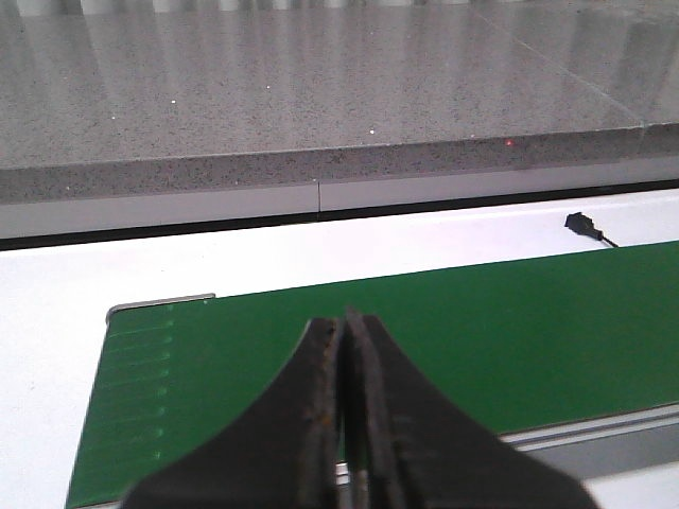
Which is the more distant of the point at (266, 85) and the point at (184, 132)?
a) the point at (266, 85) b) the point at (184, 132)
a)
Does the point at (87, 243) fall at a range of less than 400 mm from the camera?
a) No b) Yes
a)
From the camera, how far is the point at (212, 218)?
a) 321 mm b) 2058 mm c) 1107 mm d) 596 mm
d)
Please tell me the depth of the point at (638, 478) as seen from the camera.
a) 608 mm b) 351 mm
b)
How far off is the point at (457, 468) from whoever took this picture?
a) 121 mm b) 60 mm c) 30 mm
b)
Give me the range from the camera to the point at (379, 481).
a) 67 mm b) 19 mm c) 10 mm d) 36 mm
a)
